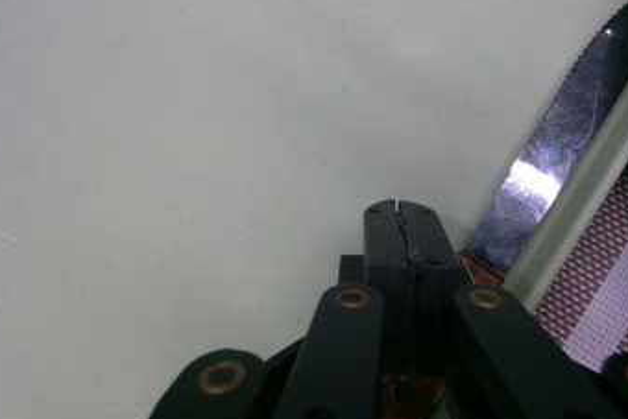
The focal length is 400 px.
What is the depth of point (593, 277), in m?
0.108
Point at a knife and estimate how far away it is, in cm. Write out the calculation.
Position in the image: (543, 165)
Endpoints: (543, 118), (588, 146)
Span in pixels = √((588 − 543)² + (146 − 118)²) = 53 px
Real span ≈ 1.4 cm
Depth = focal length × real span ÷ span in pixels = 400 × 1.4 ÷ 53 = 10.6 cm
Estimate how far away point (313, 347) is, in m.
0.057
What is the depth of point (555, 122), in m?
0.113
